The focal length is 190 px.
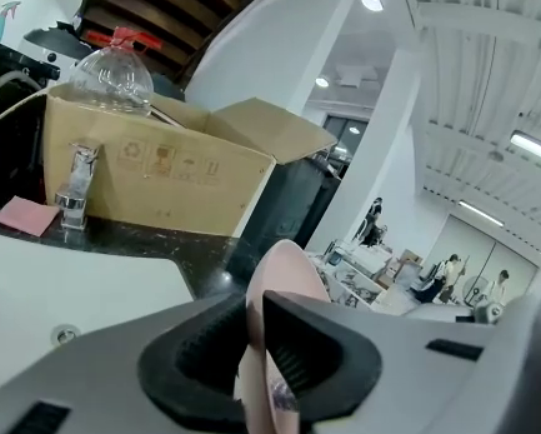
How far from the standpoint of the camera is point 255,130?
0.649 metres

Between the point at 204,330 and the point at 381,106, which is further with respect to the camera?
the point at 381,106

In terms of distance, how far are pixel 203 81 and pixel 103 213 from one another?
1734 mm

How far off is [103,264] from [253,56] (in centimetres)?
137.6

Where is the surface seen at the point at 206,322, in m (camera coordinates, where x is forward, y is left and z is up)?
(0.080, 0.028, -0.049)

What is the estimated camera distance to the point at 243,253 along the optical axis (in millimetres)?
563

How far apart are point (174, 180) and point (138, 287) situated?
0.235 meters

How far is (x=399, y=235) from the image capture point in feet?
16.319

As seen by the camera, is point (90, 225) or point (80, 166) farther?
point (90, 225)

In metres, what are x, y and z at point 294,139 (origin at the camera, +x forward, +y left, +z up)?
(0.597, -0.083, 0.256)

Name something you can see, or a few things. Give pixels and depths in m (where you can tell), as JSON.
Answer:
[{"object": "open cardboard box", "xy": [159, 173], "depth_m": 0.355}, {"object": "sink basin", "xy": [34, 284]}, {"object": "pink cloth", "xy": [25, 215]}, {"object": "clear bottle", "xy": [114, 79]}, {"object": "faucet", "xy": [76, 188], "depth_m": 0.228}]

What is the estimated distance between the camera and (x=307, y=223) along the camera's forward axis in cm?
160.2

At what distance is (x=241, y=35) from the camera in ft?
3.795

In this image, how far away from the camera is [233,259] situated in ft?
1.645

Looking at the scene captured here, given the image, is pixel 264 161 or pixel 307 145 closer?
pixel 264 161

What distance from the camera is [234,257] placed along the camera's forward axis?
0.519m

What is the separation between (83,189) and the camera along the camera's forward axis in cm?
23.6

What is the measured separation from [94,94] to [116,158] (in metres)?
0.202
